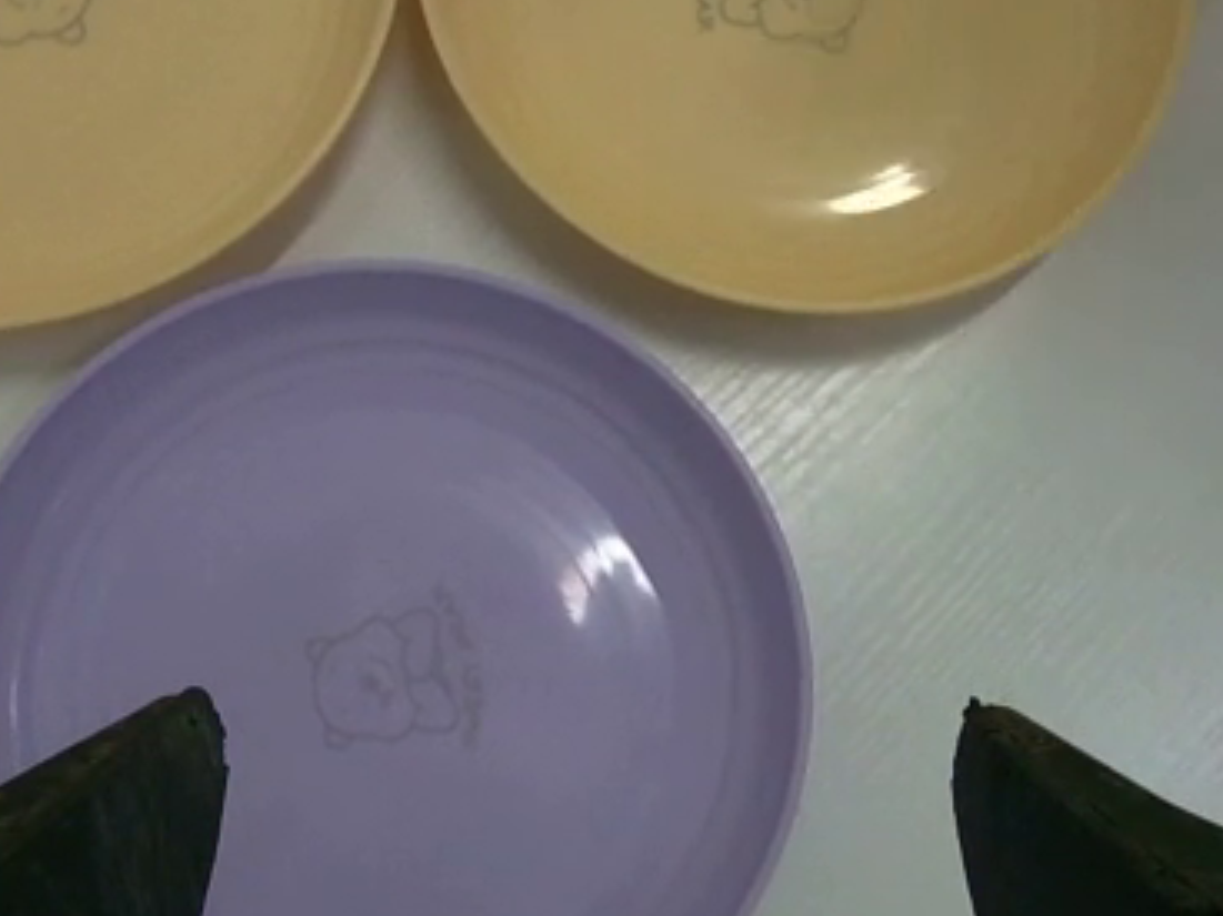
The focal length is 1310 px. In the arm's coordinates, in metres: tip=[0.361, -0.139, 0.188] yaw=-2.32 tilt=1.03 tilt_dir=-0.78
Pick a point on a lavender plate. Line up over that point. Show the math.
Lavender plate: pixel (461, 557)
Spot straight below the gripper: (587, 763)
Offset right in the image ≈ -0.031 m
Offset up in the image ≈ 0.050 m
Image right, in the arm's axes = (cos(yaw), sin(yaw)) = (cos(-2.32), sin(-2.32)) = (-0.681, -0.732)
Image up, in the arm's axes = (-sin(yaw), cos(yaw)) = (0.732, -0.681)
Move = offset right × image right + offset up × image up = -0.031 × (-0.681, -0.732) + 0.050 × (0.732, -0.681) = (0.058, -0.011) m
Target = tip + move = (0.361, -0.139) + (0.058, -0.011) = (0.419, -0.150) m
Distance to move = √(0.058² + (-0.011)²) = 0.059 m
Lined up before the move (within 0.02 m)? 0.059 ≥ 0.02, so no
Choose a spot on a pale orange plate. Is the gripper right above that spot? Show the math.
Pale orange plate: pixel (824, 41)
Spot straight below the gripper: (587, 763)
Offset right in the image ≈ 0.061 m
Offset up in the image ≈ 0.188 m
Image right, in the arm's axes = (cos(yaw), sin(yaw)) = (cos(-2.32), sin(-2.32)) = (-0.681, -0.732)
Image up, in the arm's axes = (-sin(yaw), cos(yaw)) = (0.732, -0.681)
Move = offset right × image right + offset up × image up = 0.061 × (-0.681, -0.732) + 0.188 × (0.732, -0.681) = (0.096, -0.173) m
Target = tip + move = (0.361, -0.139) + (0.096, -0.173) = (0.457, -0.312) m
Distance to move = √(0.096² + (-0.173)²) = 0.198 m
Lined up (within 0.02 m)? 0.198 ≥ 0.02, so no
